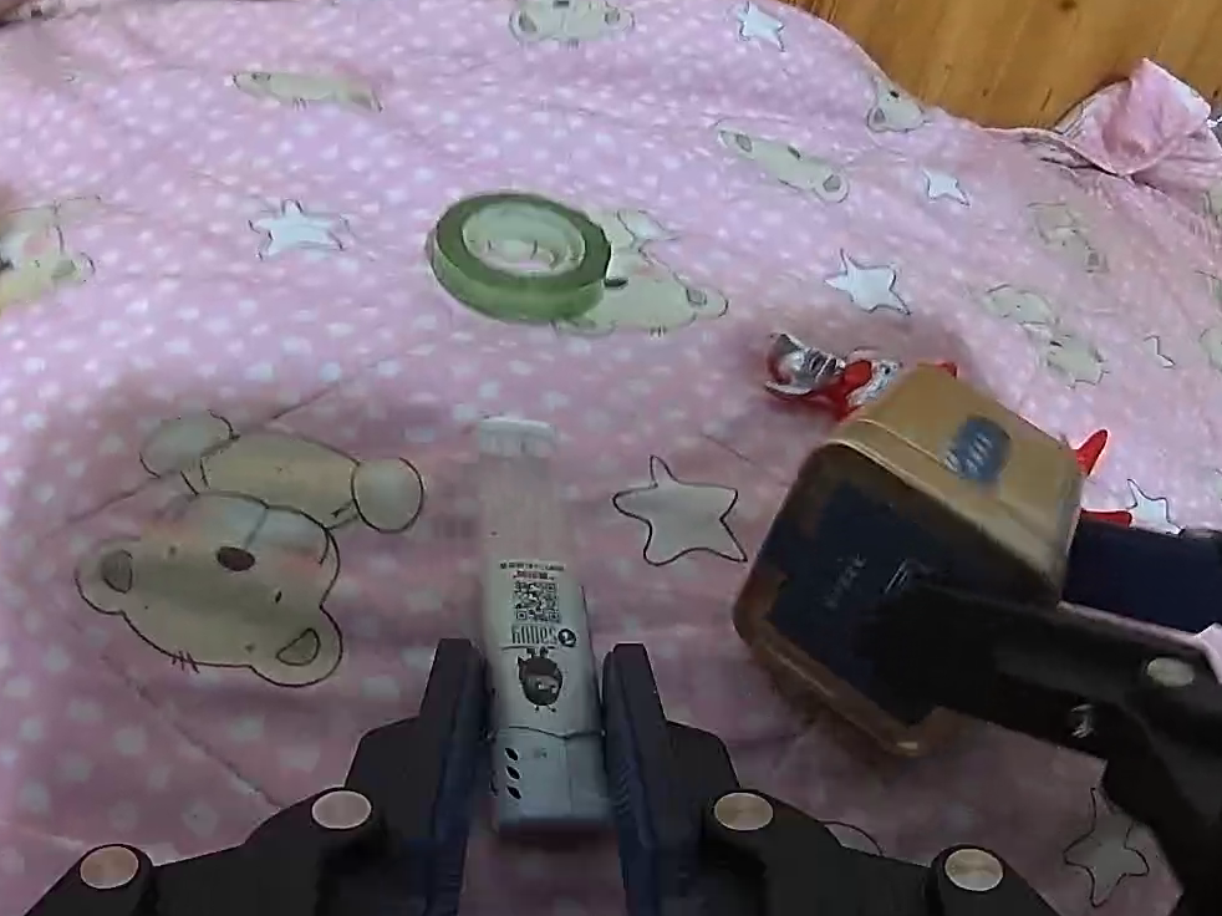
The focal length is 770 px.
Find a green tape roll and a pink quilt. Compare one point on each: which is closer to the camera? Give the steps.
Green tape roll: pixel (522, 252), depth ≈ 20.1 cm
Pink quilt: pixel (316, 96), depth ≈ 23.0 cm
Comparison: 20.1 < 23.0
Closer to the camera: green tape roll
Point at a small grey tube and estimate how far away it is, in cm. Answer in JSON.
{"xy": [539, 682], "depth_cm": 11.3}
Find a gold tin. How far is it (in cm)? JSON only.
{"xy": [912, 543], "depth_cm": 10.7}
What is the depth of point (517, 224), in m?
0.208
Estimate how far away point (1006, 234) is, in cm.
29.3
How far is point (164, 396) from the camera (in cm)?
15.6
